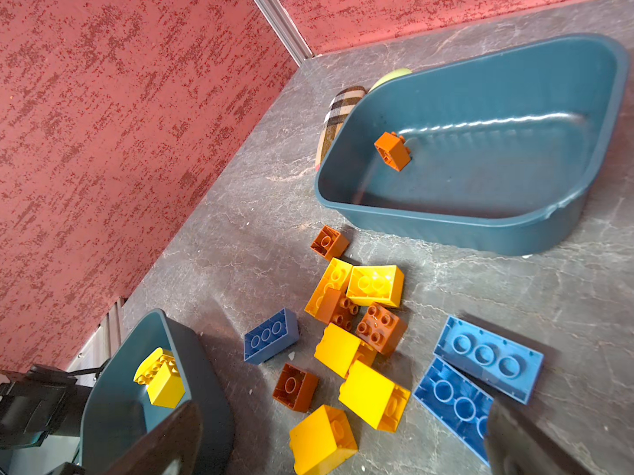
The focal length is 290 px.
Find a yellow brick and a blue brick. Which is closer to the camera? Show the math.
Yellow brick: at (374, 395), depth ≈ 21.4 cm
Blue brick: at (452, 397), depth ≈ 19.2 cm
Comparison: 19.2 < 21.4
Closer to the camera: blue brick
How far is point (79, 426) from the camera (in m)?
0.393
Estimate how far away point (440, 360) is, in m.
0.206
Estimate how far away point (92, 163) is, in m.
0.594
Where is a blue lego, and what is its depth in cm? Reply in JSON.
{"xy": [495, 360], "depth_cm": 20.1}
